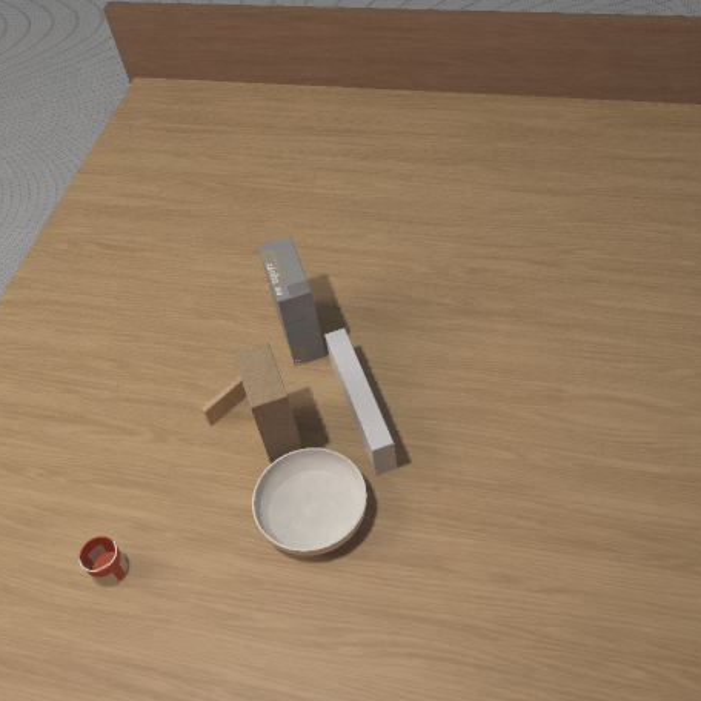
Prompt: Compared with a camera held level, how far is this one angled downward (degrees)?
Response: 52 deg.

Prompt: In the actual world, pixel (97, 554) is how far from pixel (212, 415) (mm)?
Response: 177 millimeters.

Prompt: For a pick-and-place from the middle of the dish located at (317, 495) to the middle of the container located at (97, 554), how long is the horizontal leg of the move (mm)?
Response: 199 millimeters.

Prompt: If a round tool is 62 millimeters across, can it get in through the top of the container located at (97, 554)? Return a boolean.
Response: False

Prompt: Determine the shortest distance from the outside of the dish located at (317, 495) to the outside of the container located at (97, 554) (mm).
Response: 128 millimeters.

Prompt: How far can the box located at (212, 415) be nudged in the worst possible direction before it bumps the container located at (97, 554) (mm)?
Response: 158 millimeters.

